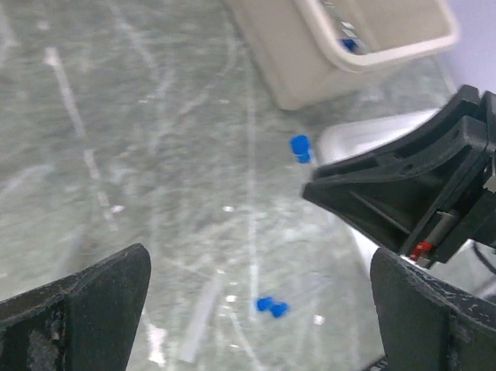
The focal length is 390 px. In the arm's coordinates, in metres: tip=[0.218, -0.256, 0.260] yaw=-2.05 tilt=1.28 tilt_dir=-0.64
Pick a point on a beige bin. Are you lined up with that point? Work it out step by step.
Beige bin: at (313, 71)
Where the gripper would land if lowered vertically: (136, 305)
Error right in the picture ≈ 0.130 m
Error up in the picture ≈ 0.242 m
Picture right, in the arm's axes = (cos(yaw), sin(yaw)) = (cos(-2.05), sin(-2.05)) = (-0.461, -0.887)
Picture up, in the arm's axes = (-sin(yaw), cos(yaw)) = (0.887, -0.461)
Move = error right × picture right + error up × picture up = 0.130 × (-0.461, -0.887) + 0.242 × (0.887, -0.461) = (0.155, -0.227) m
Target = tip + move = (0.218, -0.256) + (0.155, -0.227) = (0.373, -0.483) m
Distance to move = √(0.155² + (-0.227)²) = 0.275 m
Lined up (within 0.02 m)? 0.275 ≥ 0.02, so no
